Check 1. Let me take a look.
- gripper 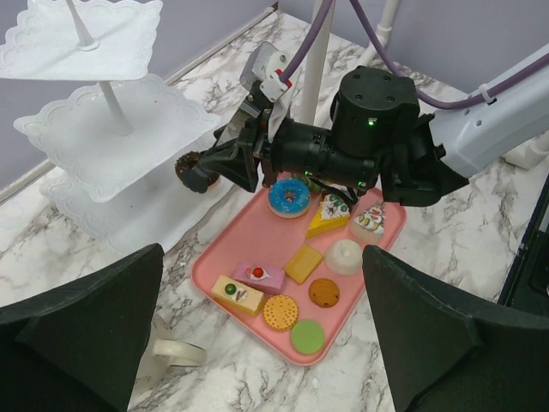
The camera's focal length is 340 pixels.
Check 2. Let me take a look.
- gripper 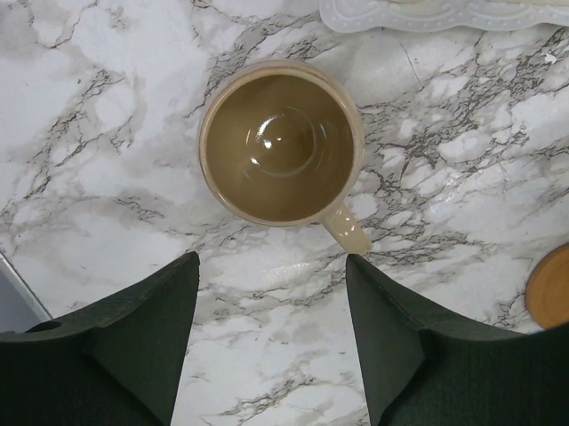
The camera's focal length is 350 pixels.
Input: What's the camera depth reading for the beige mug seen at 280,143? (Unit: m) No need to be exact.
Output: Around 0.26 m.
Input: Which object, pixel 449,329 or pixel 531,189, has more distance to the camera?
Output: Pixel 531,189.
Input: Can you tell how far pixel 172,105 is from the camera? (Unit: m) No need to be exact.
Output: Around 0.26 m.
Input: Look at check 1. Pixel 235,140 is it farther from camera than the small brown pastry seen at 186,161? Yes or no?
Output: No.
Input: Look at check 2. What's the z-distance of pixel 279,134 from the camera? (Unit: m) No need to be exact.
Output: Around 0.26 m.
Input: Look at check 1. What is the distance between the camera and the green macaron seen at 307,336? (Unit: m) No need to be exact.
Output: Around 0.44 m.
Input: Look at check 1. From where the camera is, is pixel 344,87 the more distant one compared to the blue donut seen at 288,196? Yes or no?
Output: No.
